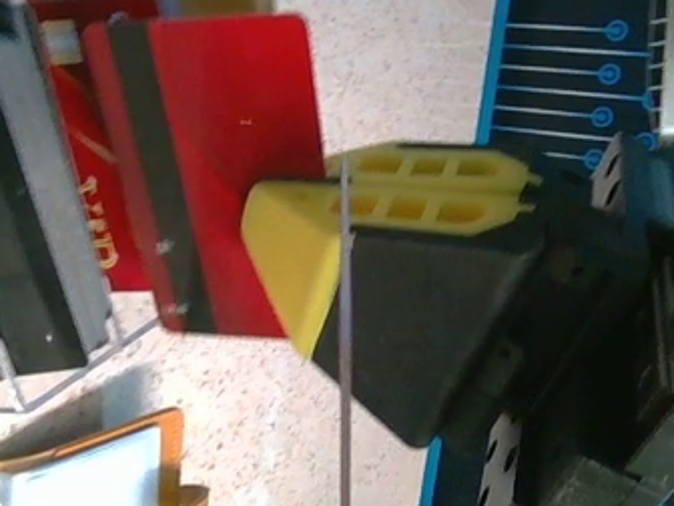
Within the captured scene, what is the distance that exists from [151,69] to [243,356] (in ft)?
0.718

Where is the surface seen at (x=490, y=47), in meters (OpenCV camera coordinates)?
(0.134, -0.179, 0.687)

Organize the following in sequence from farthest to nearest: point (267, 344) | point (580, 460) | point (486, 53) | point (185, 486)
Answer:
1. point (486, 53)
2. point (267, 344)
3. point (185, 486)
4. point (580, 460)

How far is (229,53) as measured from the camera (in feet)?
0.593

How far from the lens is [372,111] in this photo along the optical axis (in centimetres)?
47.3

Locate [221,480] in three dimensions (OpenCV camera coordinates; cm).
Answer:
(-5.8, 11.4, 38.5)

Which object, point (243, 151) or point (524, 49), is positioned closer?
point (243, 151)

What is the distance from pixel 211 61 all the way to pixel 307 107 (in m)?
0.025

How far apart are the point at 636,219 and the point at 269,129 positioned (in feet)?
0.280

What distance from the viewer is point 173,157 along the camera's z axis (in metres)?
0.194

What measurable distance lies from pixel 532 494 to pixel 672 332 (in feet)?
0.139

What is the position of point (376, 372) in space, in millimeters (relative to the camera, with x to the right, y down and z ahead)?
(9, 27, 173)

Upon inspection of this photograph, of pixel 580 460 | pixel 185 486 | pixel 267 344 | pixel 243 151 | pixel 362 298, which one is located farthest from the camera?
pixel 267 344

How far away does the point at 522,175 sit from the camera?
181 millimetres

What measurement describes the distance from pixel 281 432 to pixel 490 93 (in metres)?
0.409

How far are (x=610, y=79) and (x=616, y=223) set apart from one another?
573 mm

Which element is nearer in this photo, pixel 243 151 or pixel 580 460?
pixel 580 460

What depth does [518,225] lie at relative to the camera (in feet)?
0.525

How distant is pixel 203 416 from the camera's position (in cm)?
36.1

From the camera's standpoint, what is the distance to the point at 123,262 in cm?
21.6

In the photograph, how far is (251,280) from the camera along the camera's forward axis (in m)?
0.204

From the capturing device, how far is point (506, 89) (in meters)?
0.729
